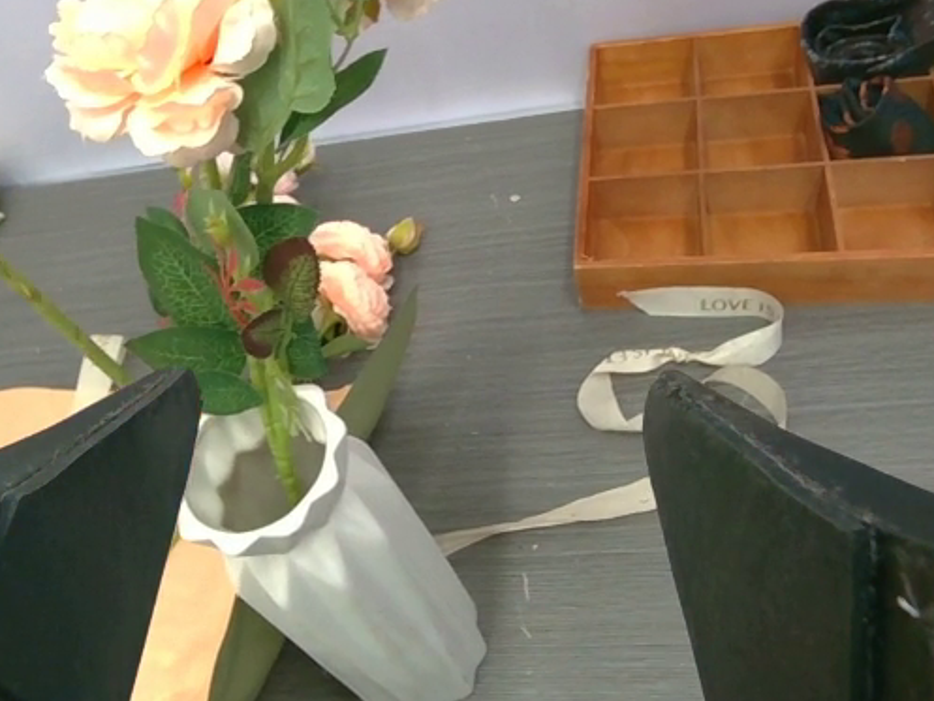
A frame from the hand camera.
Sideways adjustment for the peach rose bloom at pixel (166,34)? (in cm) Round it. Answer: 7 centimeters left
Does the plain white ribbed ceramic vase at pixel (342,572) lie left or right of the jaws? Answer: left
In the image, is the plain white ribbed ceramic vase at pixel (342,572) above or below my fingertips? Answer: below
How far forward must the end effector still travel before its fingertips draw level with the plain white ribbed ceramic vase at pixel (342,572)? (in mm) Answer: 34 millimeters
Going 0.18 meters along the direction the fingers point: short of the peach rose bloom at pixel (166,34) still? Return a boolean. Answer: false
